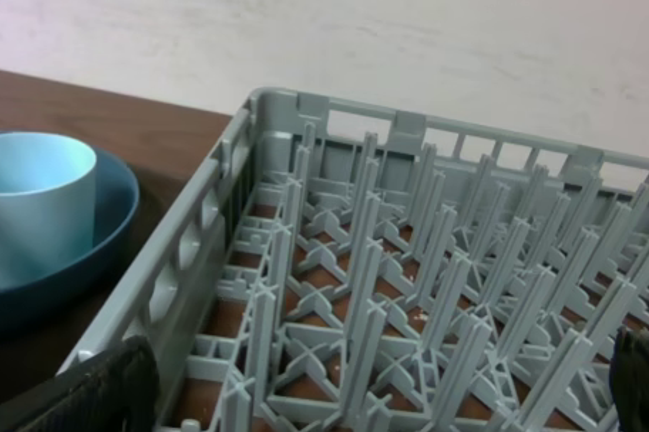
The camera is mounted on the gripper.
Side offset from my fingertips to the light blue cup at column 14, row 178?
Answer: left: 232 mm
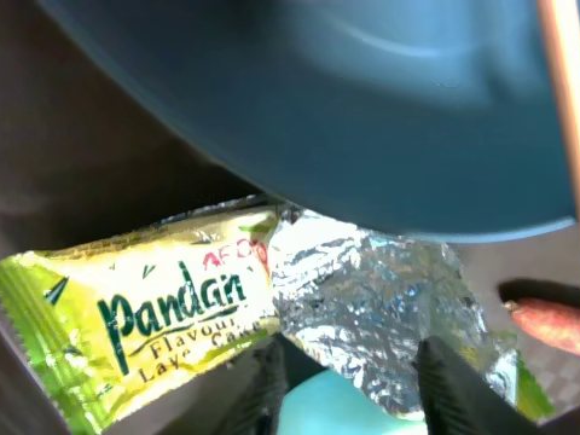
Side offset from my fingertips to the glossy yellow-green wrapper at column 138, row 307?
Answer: left: 51 mm
